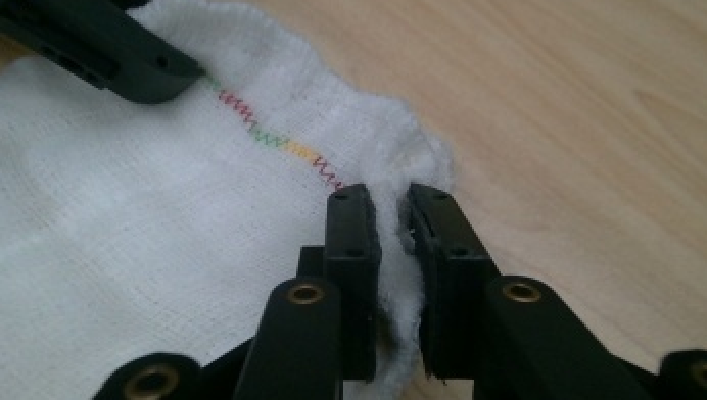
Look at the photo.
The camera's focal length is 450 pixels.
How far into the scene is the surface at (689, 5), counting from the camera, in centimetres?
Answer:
16.1 centimetres
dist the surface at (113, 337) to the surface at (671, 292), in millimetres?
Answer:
137 millimetres
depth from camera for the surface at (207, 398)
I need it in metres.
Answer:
0.058 metres
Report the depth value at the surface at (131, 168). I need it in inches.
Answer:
4.0 inches
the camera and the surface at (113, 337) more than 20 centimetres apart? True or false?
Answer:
false
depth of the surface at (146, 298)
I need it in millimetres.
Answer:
90 millimetres
